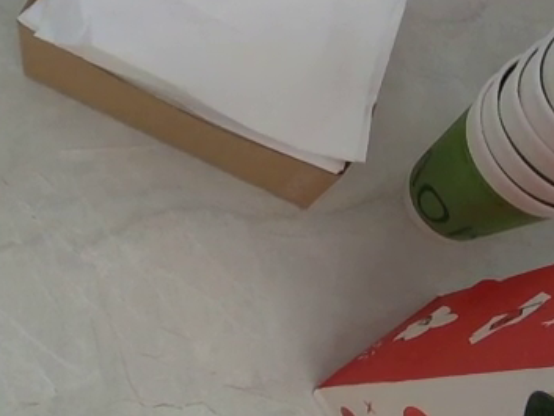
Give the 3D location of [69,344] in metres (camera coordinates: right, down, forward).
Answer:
(-0.117, 0.077, 0.340)

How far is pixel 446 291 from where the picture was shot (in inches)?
16.65

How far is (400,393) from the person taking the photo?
276 mm

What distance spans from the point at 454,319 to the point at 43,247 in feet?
0.758

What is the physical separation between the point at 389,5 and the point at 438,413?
0.263m

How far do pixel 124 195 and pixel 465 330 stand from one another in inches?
8.24

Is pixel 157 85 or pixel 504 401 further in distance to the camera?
pixel 157 85

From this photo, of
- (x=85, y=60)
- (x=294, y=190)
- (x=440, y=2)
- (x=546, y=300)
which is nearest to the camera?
(x=546, y=300)

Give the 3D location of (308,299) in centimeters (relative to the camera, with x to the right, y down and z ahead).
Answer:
(1.9, 5.7, 39.2)

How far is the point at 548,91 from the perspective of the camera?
28.8cm

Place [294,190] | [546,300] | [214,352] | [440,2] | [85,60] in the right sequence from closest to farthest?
[546,300] → [85,60] → [214,352] → [294,190] → [440,2]

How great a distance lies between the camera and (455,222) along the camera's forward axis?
393 mm

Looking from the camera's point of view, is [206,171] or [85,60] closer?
[85,60]

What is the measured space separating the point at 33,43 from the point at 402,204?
26.1 cm

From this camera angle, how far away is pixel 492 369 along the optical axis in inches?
8.56

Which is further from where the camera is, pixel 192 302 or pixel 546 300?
pixel 192 302

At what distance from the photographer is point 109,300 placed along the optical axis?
35.4 centimetres

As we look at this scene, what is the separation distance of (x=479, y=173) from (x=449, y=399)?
14.3 cm

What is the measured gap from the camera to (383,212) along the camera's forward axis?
428 millimetres

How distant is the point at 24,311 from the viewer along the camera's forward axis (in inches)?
13.29

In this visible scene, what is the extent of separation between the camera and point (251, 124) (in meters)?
0.348

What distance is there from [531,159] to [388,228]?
0.425 ft

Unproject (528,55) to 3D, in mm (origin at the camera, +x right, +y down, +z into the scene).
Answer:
(123, -75, 313)
